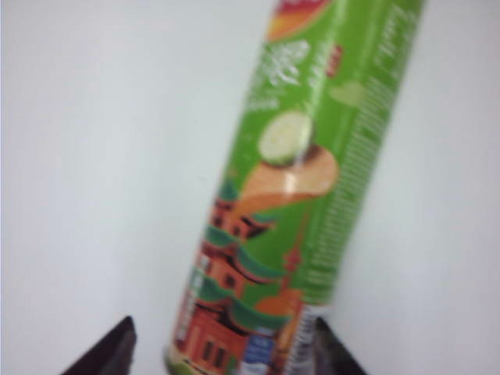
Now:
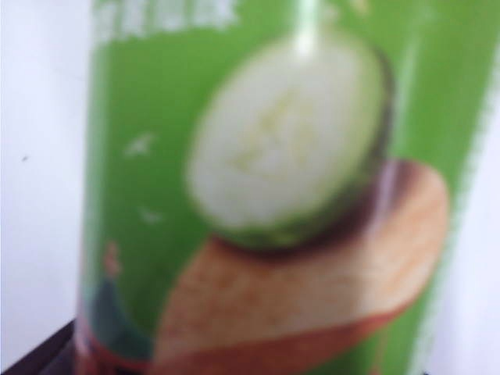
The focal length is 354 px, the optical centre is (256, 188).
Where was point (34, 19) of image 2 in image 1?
[219, 115]
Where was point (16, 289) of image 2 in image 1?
[182, 249]
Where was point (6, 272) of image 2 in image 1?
[179, 238]
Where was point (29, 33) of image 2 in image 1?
[216, 121]
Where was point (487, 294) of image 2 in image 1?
[463, 278]
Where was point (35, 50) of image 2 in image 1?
[217, 128]
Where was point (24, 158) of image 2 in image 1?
[202, 178]
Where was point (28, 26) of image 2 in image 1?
[216, 117]
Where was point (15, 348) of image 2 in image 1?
[172, 286]
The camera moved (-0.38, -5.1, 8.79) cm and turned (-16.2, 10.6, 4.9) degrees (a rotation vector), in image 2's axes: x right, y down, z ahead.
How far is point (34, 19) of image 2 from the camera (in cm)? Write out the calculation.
Match in image 1: (219, 115)
Lens distortion: small
With the camera's turn undone = (219, 115) rotated by (16.2, -10.6, -4.9) degrees = (130, 2)
Shift in x = 130 − 34 = 96 px
Pixels from centre = 130 − 256 = -126 px
Depth = (focal length × move right − pixels from centre × move ahead) ÷ shift = (354 × (-0.38) − (-126) × 8.79) ÷ 96 = (-134.52 − (-1107.54)) ÷ 96 = 973.02 ÷ 96 = 10.1 cm
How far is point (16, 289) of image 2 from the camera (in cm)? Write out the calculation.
Match in image 1: (182, 249)
Lens distortion: small
With the camera's turn undone = (182, 249) rotated by (16.2, -10.6, -4.9) degrees = (112, 158)
Shift in y = 158 − 289 = -131 px
Pixels from centre = 158 − 188 = -30 px
Depth = (focal length × move down − pixels from centre × move ahead) ÷ shift = (354 × (-5.1) − (-30) × 8.79) ÷ (-131) = (-1805.4 − (-263.7)) ÷ (-131) = -1541.7 ÷ (-131) = 11.8 cm
